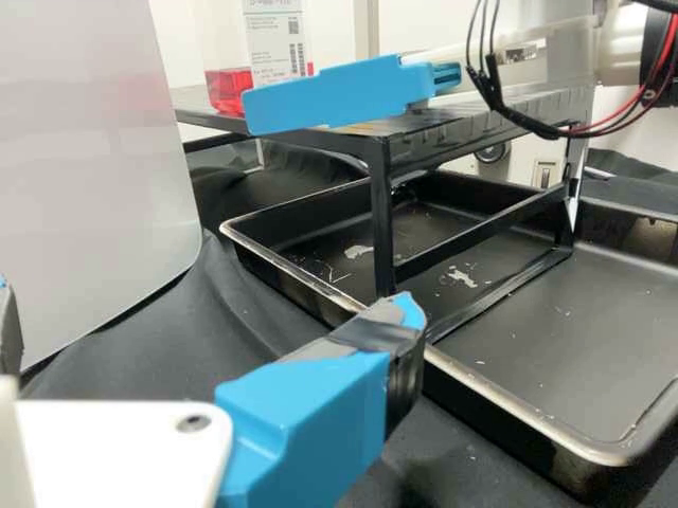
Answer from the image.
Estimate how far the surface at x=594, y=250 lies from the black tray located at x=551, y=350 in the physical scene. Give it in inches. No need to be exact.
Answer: About 7 in.
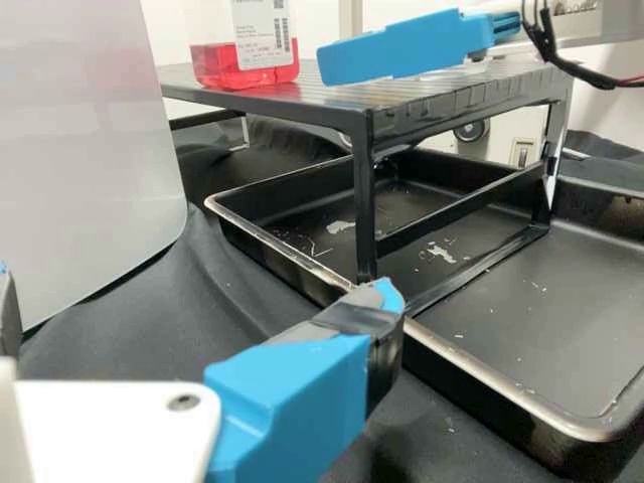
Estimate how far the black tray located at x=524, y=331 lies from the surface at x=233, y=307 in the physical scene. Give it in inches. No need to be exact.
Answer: About 8 in.
